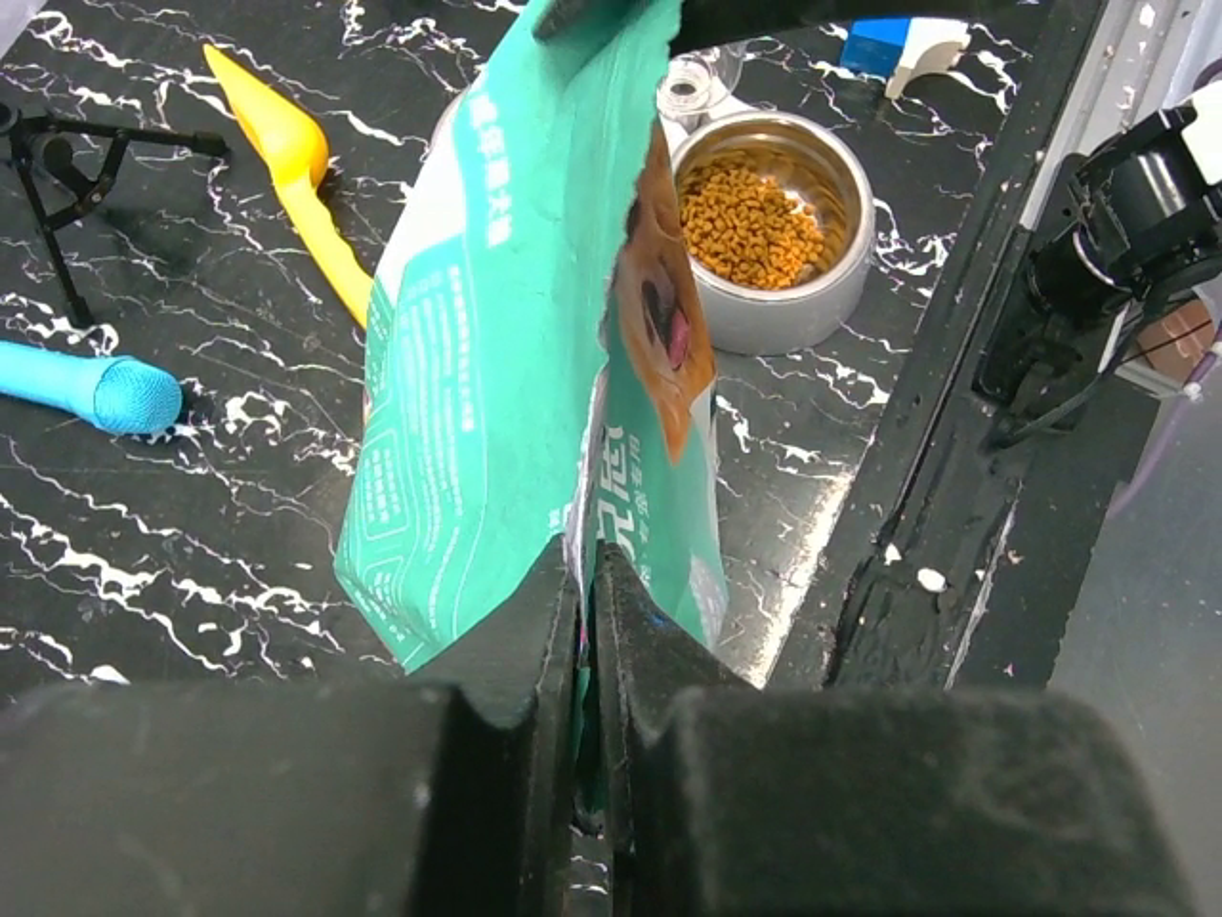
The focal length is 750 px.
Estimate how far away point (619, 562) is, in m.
0.126
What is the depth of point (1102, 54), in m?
0.559
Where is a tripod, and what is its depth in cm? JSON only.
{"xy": [35, 138], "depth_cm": 44.6}
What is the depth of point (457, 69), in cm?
55.7
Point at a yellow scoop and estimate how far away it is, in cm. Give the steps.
Pixel: (291, 142)
Edge pixels: (275, 192), (325, 164)
Apparent span = √((325 − 275)² + (192 − 164)²) = 57 px
Physical span ≈ 3.9 cm
Depth = focal length × physical span / apparent span = 750 × 3.9 / 57 = 51.3 cm
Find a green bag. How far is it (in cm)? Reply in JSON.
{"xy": [541, 405], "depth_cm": 17.6}
